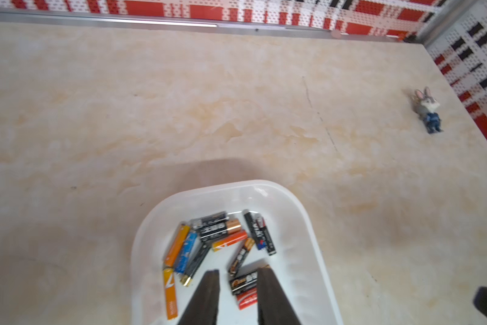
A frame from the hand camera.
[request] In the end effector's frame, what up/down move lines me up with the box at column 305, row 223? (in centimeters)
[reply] down by 5.5 cm
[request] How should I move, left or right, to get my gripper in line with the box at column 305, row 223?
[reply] right
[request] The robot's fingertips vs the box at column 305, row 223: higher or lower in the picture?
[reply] lower
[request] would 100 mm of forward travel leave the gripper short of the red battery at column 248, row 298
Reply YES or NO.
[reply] NO
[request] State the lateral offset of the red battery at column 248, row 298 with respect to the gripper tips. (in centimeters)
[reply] right by 1.4 cm
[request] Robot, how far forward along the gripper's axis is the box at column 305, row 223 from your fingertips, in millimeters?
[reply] 95 mm
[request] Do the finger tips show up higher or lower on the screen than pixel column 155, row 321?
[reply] higher
